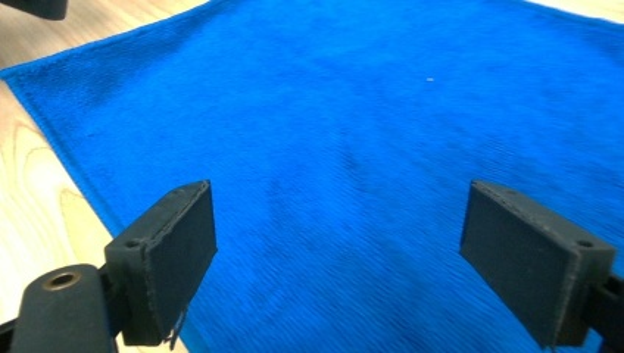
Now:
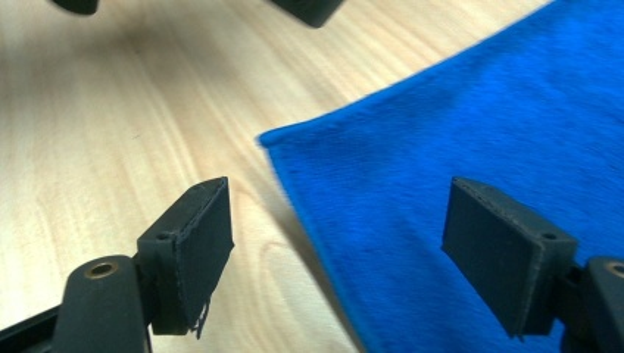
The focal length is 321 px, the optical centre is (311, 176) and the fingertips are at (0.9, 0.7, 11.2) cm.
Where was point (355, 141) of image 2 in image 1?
[78, 72]
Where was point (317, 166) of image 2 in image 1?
[50, 91]
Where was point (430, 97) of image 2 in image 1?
[148, 45]
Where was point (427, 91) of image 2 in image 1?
[143, 41]
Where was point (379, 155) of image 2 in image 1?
[107, 82]
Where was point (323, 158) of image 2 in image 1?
[54, 85]
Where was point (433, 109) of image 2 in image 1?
[156, 53]
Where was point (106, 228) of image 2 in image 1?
out of view
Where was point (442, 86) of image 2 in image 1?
[157, 37]
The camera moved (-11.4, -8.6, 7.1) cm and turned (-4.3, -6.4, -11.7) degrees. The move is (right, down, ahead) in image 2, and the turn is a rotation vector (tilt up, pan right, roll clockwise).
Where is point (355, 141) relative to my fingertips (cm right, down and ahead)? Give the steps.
In image 1: (78, 72)
Lens distortion: small
Without the rotation = (78, 72) rotated by (4.3, 6.4, 11.7) degrees = (149, 12)
Parallax in x = 149 - 355 = -206 px
Pixels from centre = 149 - 311 = -162 px
Depth = (focal length · move right - pixels from centre · move ahead) / parallax = (321 · (-11.4) - (-162) · 7.1) / (-206) = (-3659.4 - (-1150.2)) / (-206) = -2509.2 / (-206) = 12.2 cm
Right of the camera = (x - centre x) · depth / focal length = (355 - 311) · 12.2 / 321 = 1.7 cm
Down from the camera = (y - centre y) · depth / focal length = (141 - 176) · 12.2 / 321 = -1.3 cm
From the fingertips = (right, down, depth) - fingertips = (1.7, -1.3, 12.2) - (0.9, 0.7, 11.2) = (0.8, -2.0, 1.0) cm
Between the fingers? no
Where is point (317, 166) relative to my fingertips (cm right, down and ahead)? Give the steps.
In image 1: (50, 91)
Lens distortion: small
Without the rotation = (50, 91) rotated by (4.3, 6.4, 11.7) degrees = (122, 27)
Parallax in x = 122 - 317 = -195 px
Pixels from centre = 122 - 311 = -189 px
Depth = (focal length · move right - pixels from centre · move ahead) / parallax = (321 · (-11.4) - (-189) · 7.1) / (-195) = (-3659.4 - (-1341.9)) / (-195) = -2317.5 / (-195) = 11.9 cm
Right of the camera = (x - centre x) · depth / focal length = (317 - 311) · 11.9 / 321 = 0.2 cm
Down from the camera = (y - centre y) · depth / focal length = (166 - 176) · 11.9 / 321 = -0.4 cm
From the fingertips = (right, down, depth) - fingertips = (0.2, -0.4, 11.9) - (0.9, 0.7, 11.2) = (-0.7, -1.1, 0.7) cm
Between the fingers? maybe
